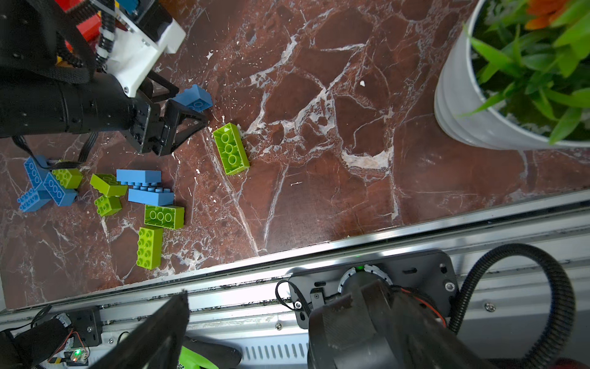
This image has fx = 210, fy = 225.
To move the green brick at pixel (234, 159) onto the spot of the lime brick at pixel (103, 182) by the shortest path, which way does it go in the image, right or left?
Answer: left
Splitting the image with a vertical line between the green brick at pixel (234, 159) and the lime brick at pixel (103, 182), is the lime brick at pixel (103, 182) in the right or left part?
Answer: left
